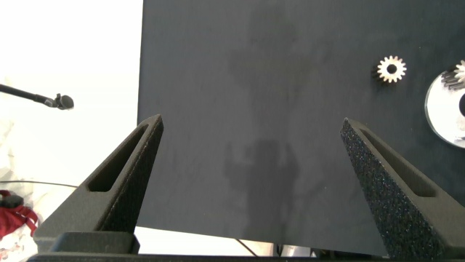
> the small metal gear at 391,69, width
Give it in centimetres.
4.2 centimeters.
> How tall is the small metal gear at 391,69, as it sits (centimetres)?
2.6 centimeters.
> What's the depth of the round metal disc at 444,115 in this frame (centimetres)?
37.5 centimeters.
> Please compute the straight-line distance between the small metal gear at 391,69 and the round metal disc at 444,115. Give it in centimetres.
11.2 centimeters.
